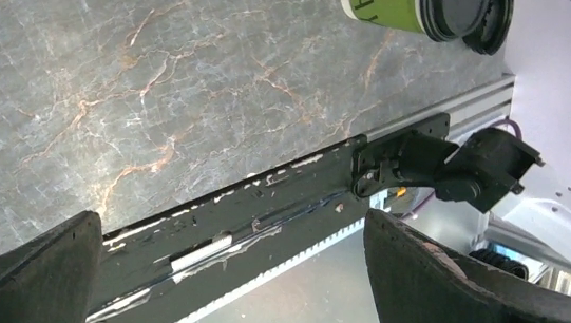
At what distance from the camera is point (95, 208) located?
0.354 m

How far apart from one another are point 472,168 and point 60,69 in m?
0.430

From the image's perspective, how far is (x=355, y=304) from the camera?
0.660m

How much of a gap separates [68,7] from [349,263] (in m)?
0.467

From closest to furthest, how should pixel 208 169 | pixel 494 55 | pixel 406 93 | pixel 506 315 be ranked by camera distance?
pixel 506 315 < pixel 208 169 < pixel 406 93 < pixel 494 55

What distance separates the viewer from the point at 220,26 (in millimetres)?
386

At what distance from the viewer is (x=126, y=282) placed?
39.2 cm

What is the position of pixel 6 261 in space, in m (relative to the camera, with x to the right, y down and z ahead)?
(-0.060, 0.022, 0.093)

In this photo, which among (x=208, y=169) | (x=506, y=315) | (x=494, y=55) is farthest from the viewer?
(x=494, y=55)

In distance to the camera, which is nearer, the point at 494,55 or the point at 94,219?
the point at 94,219

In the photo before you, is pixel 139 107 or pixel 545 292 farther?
pixel 139 107

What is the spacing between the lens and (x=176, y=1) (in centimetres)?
35.3

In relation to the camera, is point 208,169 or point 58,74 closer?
point 58,74

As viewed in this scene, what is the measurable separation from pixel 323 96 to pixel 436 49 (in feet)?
0.696

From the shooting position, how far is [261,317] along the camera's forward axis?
529 millimetres

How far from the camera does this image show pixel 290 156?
492 millimetres

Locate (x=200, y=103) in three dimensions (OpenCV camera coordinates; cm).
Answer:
(-7.6, -5.0, 39.4)

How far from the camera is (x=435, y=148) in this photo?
23.06 inches

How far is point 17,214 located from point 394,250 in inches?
11.57

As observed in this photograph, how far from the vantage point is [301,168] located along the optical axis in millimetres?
507

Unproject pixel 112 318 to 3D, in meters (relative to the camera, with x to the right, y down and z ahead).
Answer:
(-0.153, 0.139, 0.389)

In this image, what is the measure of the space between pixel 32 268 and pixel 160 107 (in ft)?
0.948

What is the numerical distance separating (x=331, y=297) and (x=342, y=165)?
18.5 cm
